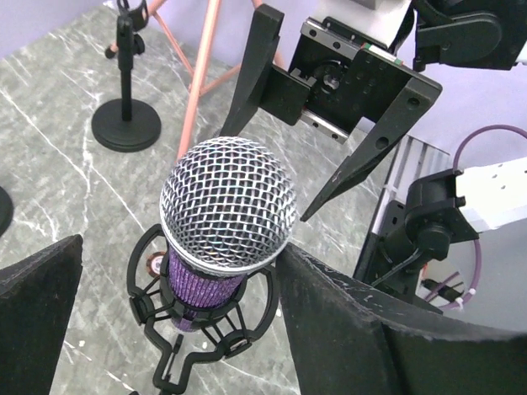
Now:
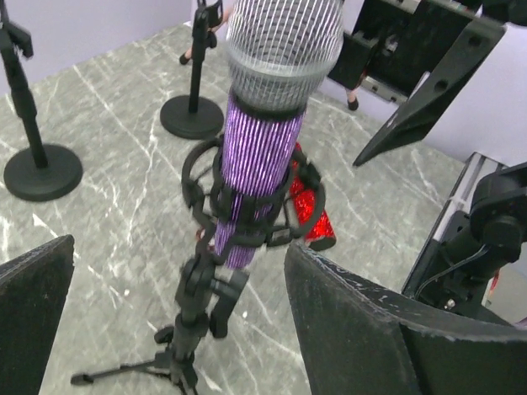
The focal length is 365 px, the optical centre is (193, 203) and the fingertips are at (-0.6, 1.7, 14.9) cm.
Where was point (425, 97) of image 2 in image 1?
[368, 153]
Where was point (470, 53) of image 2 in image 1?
[409, 112]
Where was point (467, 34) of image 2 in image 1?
[407, 94]
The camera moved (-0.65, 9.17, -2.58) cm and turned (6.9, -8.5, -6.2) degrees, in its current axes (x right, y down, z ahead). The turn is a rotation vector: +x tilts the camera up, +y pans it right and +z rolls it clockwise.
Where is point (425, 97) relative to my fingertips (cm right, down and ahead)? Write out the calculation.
Same point in image 1: (368, 153)
Lens distortion: small
Corrected for the turn = (368, 153) rotated by (-6.9, 8.5, 6.2) degrees = (441, 219)
Parallax in y = 219 - 97 = 122 px
Pixels from centre = 219 - 203 = 16 px
Depth = (focal length * move down - pixels from centre * move ahead) / parallax = (365 * 9.17 - 16 * (-2.58)) / 122 = (3347.05 - (-41.28)) / 122 = 3388.33 / 122 = 27.8 cm
Right of the camera ≈ 17.9 cm
Down from the camera ≈ -8.2 cm
Offset = (right, down, depth) - fingertips = (17.9, -8.2, 27.8) - (-0.6, 1.7, 14.9) = (18.5, -9.9, 12.9) cm
Between the fingers? no
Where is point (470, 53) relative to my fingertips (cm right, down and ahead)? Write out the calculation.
Same point in image 1: (409, 112)
Lens distortion: small
Corrected for the turn = (409, 112) rotated by (-6.9, 8.5, 6.2) degrees = (492, 179)
Parallax in y = 179 - 53 = 126 px
Pixels from centre = 179 - 203 = -24 px
Depth = (focal length * move down - pixels from centre * move ahead) / parallax = (365 * 9.17 - (-24) * (-2.58)) / 126 = (3347.05 - 61.92) / 126 = 3285.13 / 126 = 26.1 cm
Right of the camera ≈ 20.1 cm
Down from the camera ≈ -10.9 cm
Offset = (right, down, depth) - fingertips = (20.1, -10.9, 26.1) - (-0.6, 1.7, 14.9) = (20.7, -12.6, 11.2) cm
Between the fingers? no
